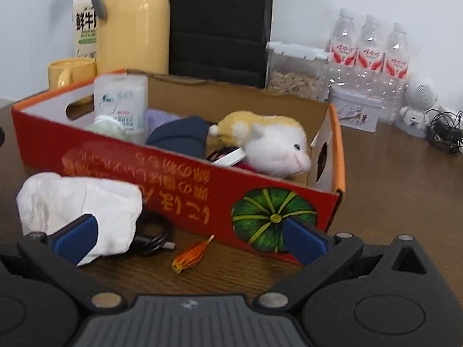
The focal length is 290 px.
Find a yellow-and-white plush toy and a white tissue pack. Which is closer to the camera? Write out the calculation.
Yellow-and-white plush toy: at (267, 141), depth: about 24.1 cm
White tissue pack: at (121, 99), depth: about 32.0 cm
Depths: 24.1 < 32.0
Closer to the camera: yellow-and-white plush toy
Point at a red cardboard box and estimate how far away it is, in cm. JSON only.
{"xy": [191, 176], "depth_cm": 19.7}
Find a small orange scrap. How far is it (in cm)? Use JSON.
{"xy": [191, 256], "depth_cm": 19.1}
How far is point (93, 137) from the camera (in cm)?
22.3
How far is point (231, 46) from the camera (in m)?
0.527
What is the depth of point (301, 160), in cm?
23.6
